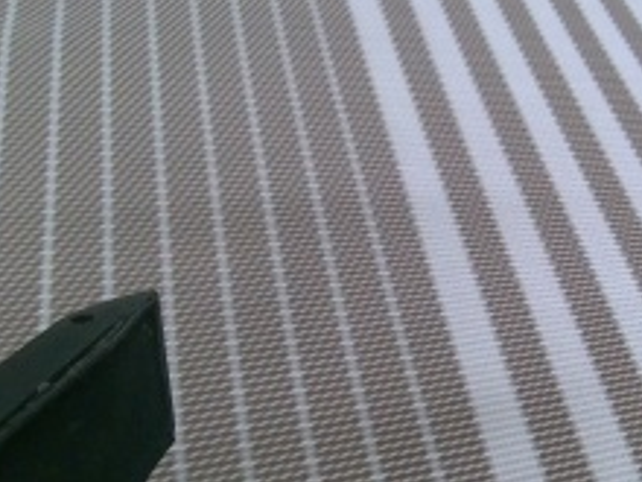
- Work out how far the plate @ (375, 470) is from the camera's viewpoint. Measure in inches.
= not in the image
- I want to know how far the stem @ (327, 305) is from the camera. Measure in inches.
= stem not found
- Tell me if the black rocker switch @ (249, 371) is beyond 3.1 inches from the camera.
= no black rocker switch in view
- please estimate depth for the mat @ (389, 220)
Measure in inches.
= 6.6
